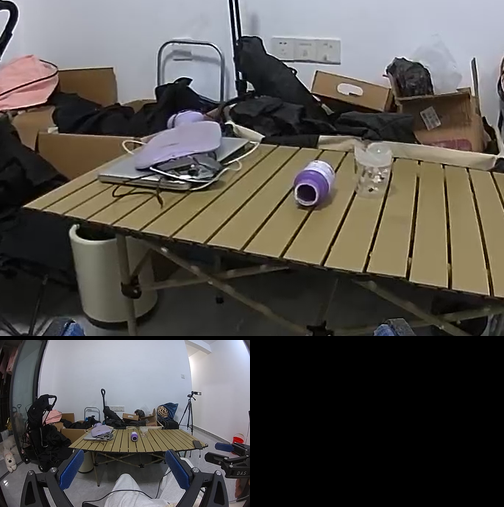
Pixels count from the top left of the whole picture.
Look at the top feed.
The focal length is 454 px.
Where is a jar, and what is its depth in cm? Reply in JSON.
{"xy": [370, 171], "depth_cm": 78.3}
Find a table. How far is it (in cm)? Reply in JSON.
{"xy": [457, 231], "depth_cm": 66.3}
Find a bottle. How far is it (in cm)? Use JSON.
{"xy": [313, 183], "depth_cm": 75.4}
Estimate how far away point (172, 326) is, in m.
1.239
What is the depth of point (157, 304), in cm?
133.6
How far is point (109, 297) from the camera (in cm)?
118.1
